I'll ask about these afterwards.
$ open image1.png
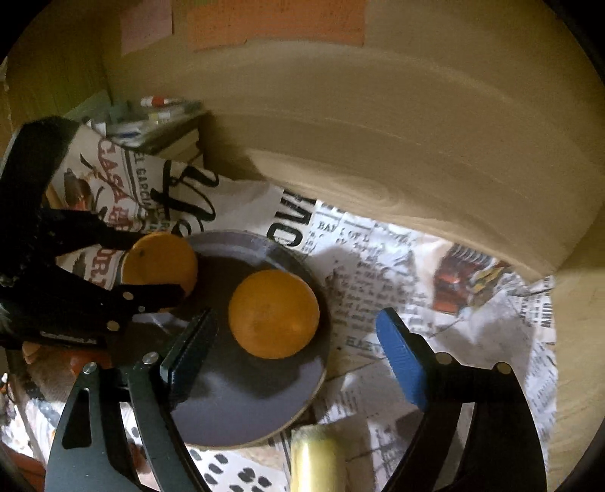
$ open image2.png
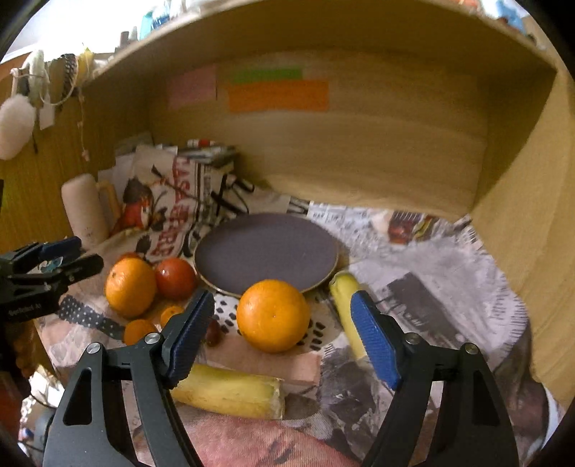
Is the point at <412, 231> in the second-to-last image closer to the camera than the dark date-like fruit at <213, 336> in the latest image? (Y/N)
N

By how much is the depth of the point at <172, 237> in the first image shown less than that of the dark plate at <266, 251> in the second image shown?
5.8 in

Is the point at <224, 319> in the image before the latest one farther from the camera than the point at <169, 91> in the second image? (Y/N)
N

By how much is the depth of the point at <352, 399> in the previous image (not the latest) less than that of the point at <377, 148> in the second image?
8.0 in

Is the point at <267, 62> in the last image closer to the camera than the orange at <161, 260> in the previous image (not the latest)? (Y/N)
N

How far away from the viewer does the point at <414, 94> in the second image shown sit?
10.7 in

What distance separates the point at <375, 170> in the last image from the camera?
14.7 in

